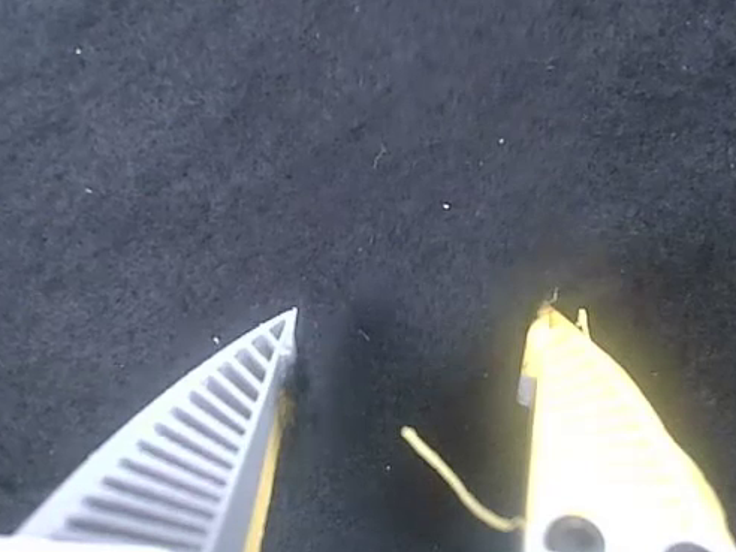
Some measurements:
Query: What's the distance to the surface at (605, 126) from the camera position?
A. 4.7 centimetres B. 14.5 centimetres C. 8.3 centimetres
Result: B
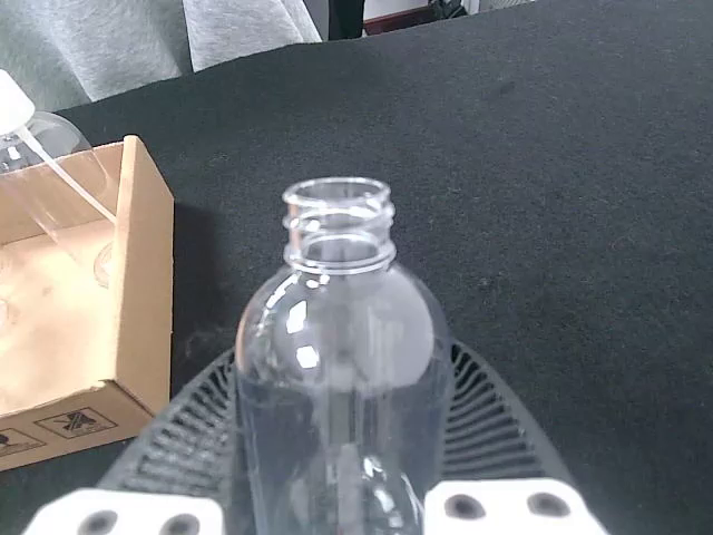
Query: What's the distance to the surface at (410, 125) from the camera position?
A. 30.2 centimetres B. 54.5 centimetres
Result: A
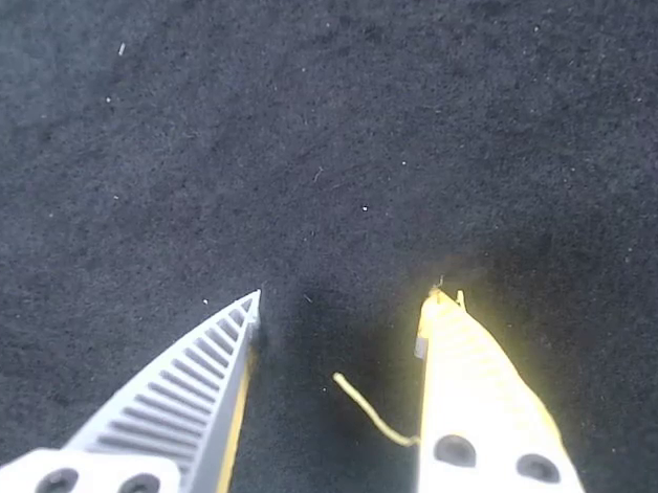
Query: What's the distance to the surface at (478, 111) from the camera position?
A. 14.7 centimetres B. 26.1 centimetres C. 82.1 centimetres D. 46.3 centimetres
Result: A
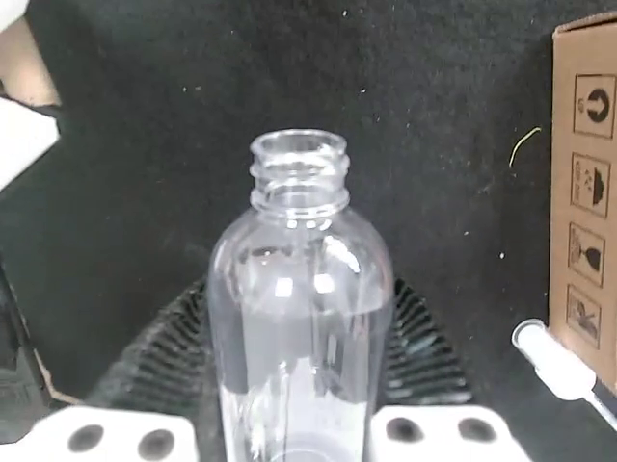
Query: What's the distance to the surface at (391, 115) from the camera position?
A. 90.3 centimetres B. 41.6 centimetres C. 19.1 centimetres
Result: C
